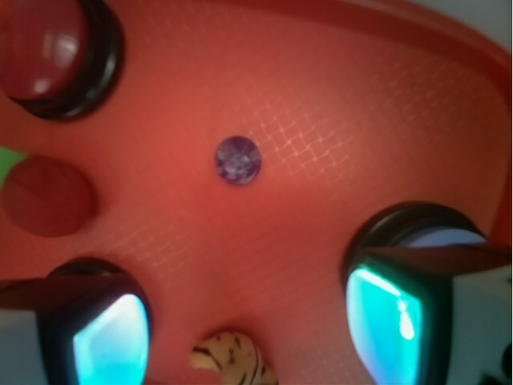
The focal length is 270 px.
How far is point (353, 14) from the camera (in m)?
0.139
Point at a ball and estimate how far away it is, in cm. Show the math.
Position in the image: (236, 160)
Edge pixels: (238, 136), (238, 184)
Apparent size = 184 - 136 = 48 px
Real size ≈ 2.5 cm
Distance from the camera = focal length · real size / apparent size = 270 · 2.5 / 48 = 14.1 cm
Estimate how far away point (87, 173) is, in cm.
17.1
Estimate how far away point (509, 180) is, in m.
0.144
